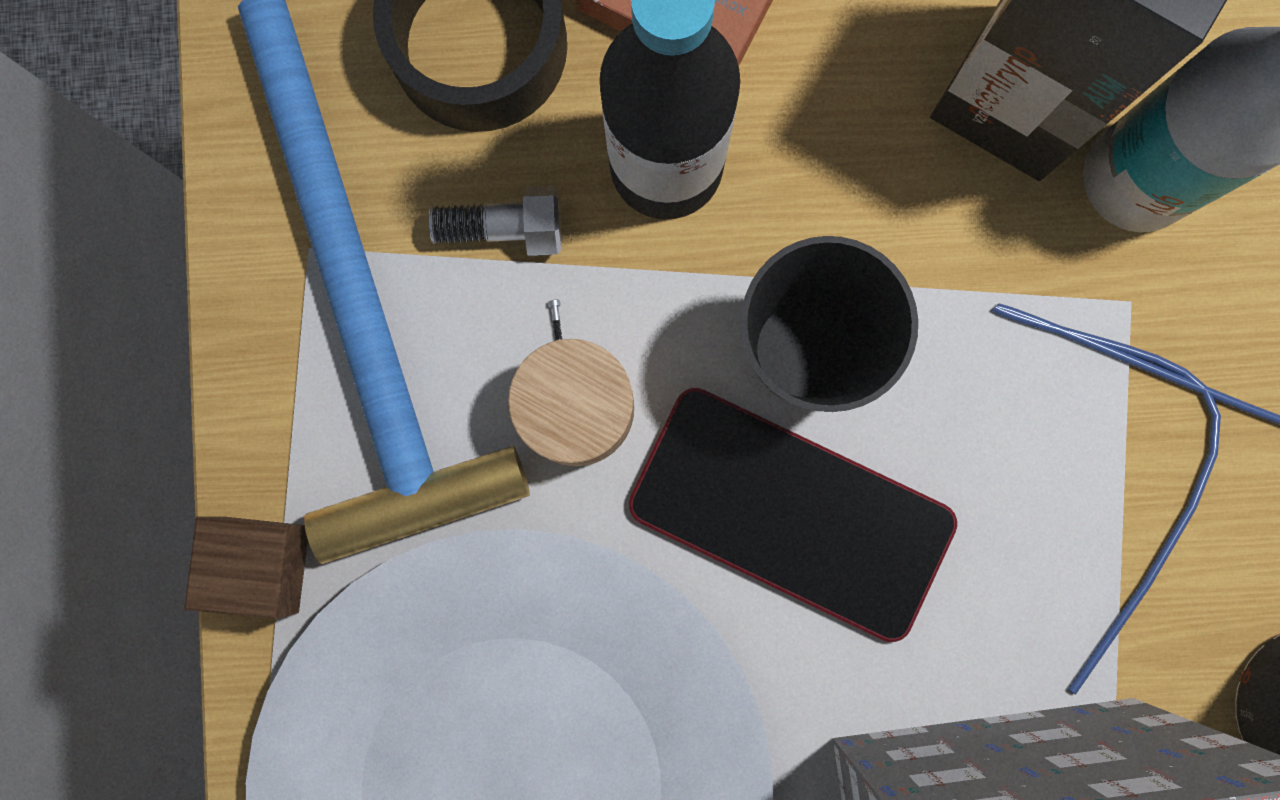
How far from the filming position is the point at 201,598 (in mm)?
653

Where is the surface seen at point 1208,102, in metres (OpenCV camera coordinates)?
(0.236, -0.123, 0.564)

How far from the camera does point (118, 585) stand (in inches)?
47.32

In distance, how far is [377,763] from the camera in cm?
68.6

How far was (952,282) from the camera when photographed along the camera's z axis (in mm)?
709

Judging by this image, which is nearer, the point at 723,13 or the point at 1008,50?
the point at 1008,50

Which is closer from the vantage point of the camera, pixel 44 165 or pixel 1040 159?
pixel 1040 159

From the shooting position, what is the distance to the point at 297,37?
723 millimetres

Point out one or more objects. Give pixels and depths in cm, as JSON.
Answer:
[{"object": "cube", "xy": [246, 567], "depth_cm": 65.4}]

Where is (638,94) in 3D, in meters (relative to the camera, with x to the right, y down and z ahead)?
(-0.001, -0.123, 0.549)

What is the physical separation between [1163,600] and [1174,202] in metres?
0.203

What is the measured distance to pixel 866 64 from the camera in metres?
0.719

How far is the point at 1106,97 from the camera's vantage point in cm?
58.3

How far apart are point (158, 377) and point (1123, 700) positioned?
0.981 metres

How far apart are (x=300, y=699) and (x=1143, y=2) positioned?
1.628ft

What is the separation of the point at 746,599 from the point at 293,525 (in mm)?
231

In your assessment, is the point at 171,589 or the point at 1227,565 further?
the point at 171,589

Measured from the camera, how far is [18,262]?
41.25 inches
